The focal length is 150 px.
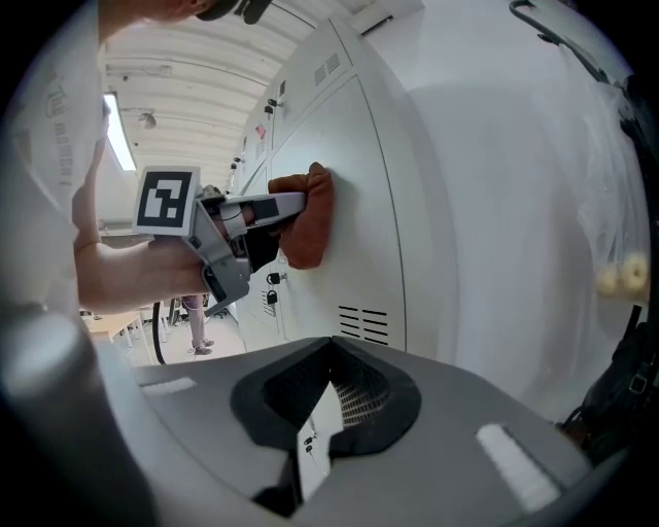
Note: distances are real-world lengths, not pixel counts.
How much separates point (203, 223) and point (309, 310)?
19.0cm

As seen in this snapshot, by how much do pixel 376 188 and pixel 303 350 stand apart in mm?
155

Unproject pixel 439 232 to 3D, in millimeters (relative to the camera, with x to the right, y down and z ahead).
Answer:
(88, -24, 109)

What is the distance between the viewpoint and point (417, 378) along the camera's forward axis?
2.13 inches

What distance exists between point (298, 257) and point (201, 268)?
10.9cm

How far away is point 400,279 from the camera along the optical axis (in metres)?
0.136

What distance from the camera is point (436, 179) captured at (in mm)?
105

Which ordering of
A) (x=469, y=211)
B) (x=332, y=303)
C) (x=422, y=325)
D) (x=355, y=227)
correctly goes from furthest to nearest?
(x=332, y=303)
(x=355, y=227)
(x=422, y=325)
(x=469, y=211)

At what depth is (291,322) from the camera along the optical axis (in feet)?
0.954

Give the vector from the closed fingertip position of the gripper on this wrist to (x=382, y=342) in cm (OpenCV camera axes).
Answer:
(6.3, 3.3, 4.4)

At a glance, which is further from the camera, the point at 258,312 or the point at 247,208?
the point at 258,312

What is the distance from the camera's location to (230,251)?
5.30 inches

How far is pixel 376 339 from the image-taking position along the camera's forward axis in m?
0.156

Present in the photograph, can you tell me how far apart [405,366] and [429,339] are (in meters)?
0.073

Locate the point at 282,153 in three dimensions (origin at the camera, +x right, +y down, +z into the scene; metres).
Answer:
(-0.103, -0.233, 0.288)

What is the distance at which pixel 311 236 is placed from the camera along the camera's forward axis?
0.182 metres

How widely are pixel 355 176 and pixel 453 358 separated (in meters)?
0.207

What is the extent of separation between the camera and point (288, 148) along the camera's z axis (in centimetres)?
26.8

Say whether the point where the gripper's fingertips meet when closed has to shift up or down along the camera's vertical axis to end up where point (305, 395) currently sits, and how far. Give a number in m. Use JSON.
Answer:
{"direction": "down", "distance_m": 0.026}

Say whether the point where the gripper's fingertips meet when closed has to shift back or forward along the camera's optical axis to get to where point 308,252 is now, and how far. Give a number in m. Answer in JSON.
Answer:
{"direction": "forward", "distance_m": 0.080}

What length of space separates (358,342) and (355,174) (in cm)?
16.8

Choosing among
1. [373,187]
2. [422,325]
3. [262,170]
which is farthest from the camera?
[262,170]

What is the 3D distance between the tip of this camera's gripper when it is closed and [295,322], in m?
0.196

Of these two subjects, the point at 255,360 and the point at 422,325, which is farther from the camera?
the point at 422,325

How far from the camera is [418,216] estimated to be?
120 millimetres

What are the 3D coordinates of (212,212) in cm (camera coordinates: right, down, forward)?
(-11.0, -4.6, 12.1)

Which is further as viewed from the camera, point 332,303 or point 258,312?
point 258,312
